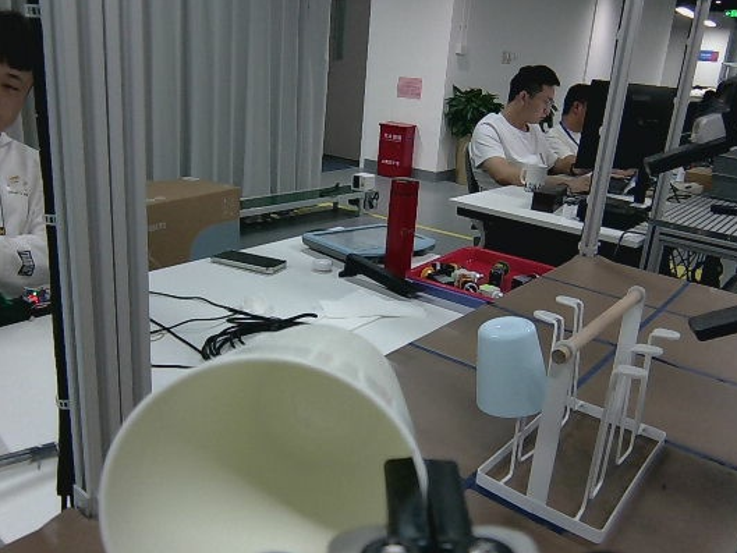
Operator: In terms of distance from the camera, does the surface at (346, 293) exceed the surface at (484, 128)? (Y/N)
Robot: N
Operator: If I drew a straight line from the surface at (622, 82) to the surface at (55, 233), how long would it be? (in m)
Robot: Approximately 1.2 meters.
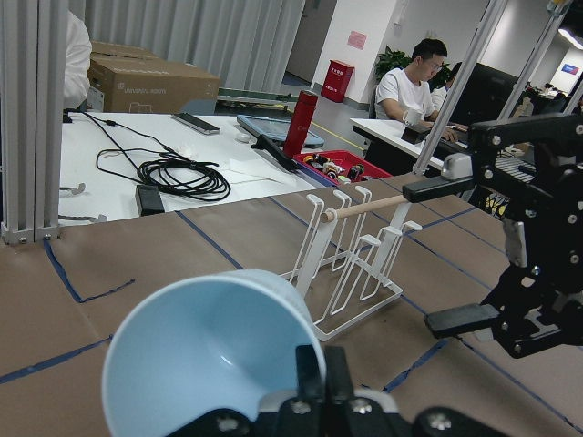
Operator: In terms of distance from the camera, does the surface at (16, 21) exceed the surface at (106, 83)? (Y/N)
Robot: N
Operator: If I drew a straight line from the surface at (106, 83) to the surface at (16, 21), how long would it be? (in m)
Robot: Approximately 2.6 meters.
